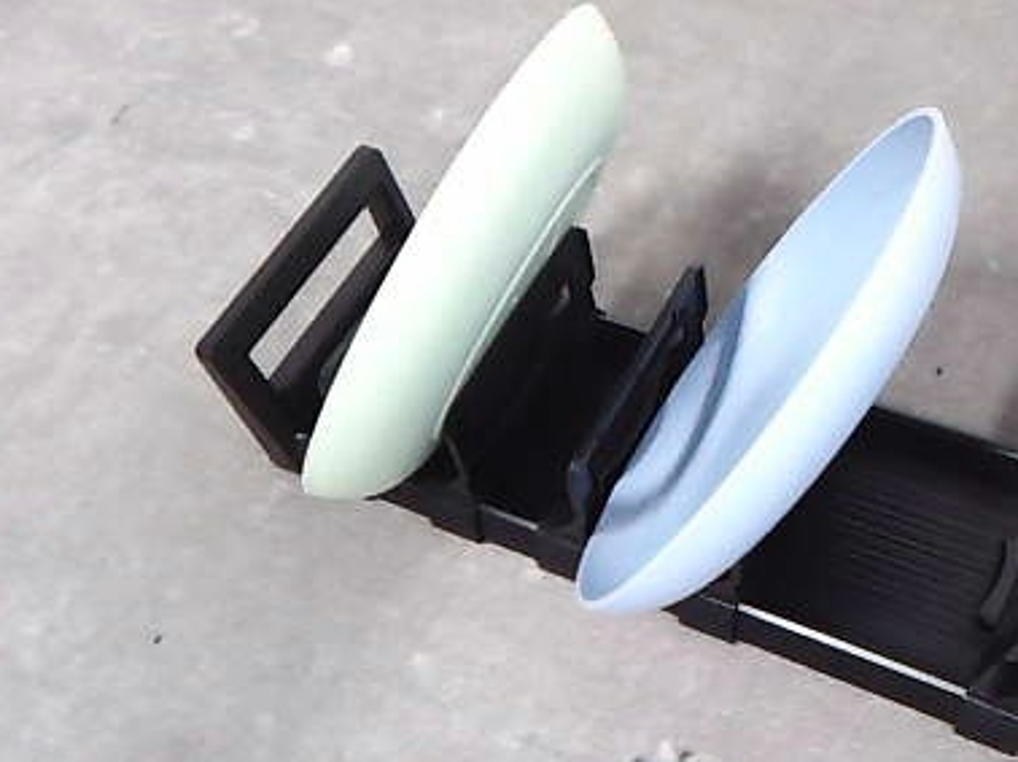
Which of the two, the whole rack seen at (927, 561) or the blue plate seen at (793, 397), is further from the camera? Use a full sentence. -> Checking the whole rack seen at (927, 561) against the blue plate seen at (793, 397), the farther from the camera turns out to be the whole rack.
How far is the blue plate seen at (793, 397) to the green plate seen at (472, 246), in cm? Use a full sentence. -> In the real scene, the blue plate seen at (793, 397) and the green plate seen at (472, 246) are separated by 9.9 cm, point to point.
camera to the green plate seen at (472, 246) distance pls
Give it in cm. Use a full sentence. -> The depth at the green plate seen at (472, 246) is 33.4 cm.
